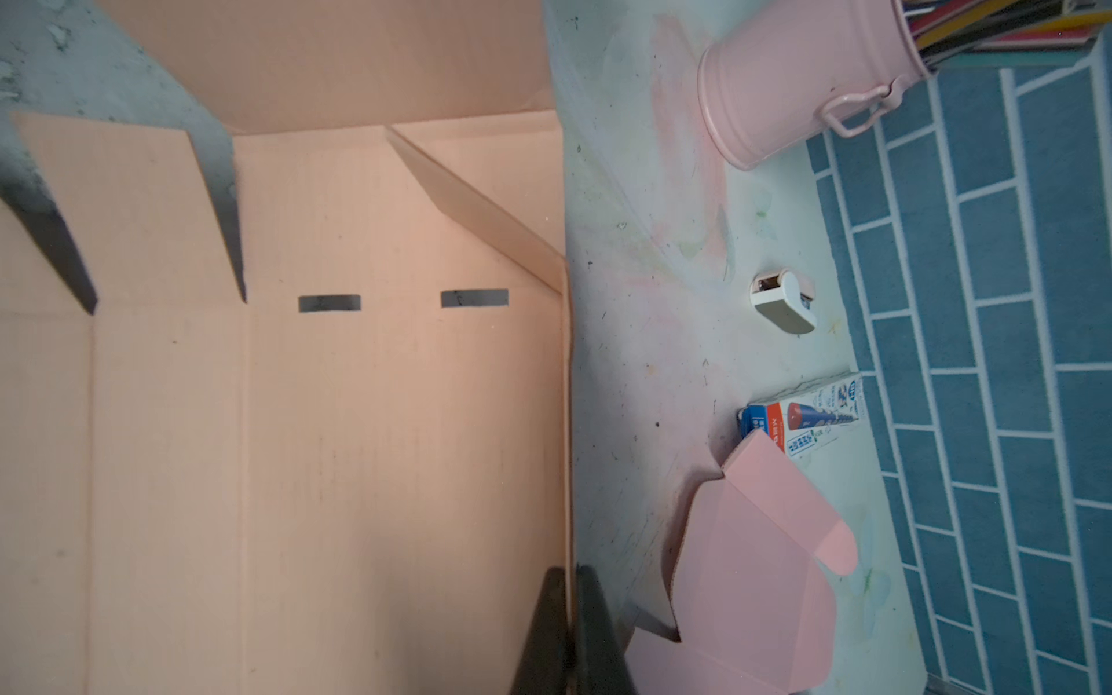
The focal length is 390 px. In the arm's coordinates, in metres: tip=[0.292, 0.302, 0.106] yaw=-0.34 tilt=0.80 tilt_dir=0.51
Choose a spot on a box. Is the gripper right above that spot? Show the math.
Box: pixel (805, 416)
Spot straight below the gripper: (439, 507)
Error right in the picture ≈ 0.297 m
Error up in the picture ≈ 0.032 m
Picture right, in the arm's axes = (cos(yaw), sin(yaw)) = (cos(-0.34), sin(-0.34)) = (0.943, -0.333)
Picture up, in the arm's axes = (-sin(yaw), cos(yaw)) = (0.333, 0.943)
Move = error right × picture right + error up × picture up = 0.297 × (0.943, -0.333) + 0.032 × (0.333, 0.943) = (0.291, -0.069) m
Target = tip + move = (0.292, 0.302) + (0.291, -0.069) = (0.583, 0.233) m
Length of the move = √(0.291² + (-0.069)²) = 0.299 m
Lined up (within 0.02 m)? 0.299 ≥ 0.02, so no
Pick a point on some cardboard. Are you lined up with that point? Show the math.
Cardboard: pixel (754, 606)
Spot straight below the gripper: (439, 507)
Error right in the picture ≈ 0.229 m
Error up in the picture ≈ -0.096 m
Picture right, in the arm's axes = (cos(yaw), sin(yaw)) = (cos(-0.34), sin(-0.34)) = (0.943, -0.333)
Picture up, in the arm's axes = (-sin(yaw), cos(yaw)) = (0.333, 0.943)
Move = error right × picture right + error up × picture up = 0.229 × (0.943, -0.333) + (-0.096) × (0.333, 0.943) = (0.184, -0.167) m
Target = tip + move = (0.292, 0.302) + (0.184, -0.167) = (0.476, 0.135) m
Length of the move = √(0.184² + (-0.167)²) = 0.248 m
Lined up (within 0.02 m)? 0.248 ≥ 0.02, so no
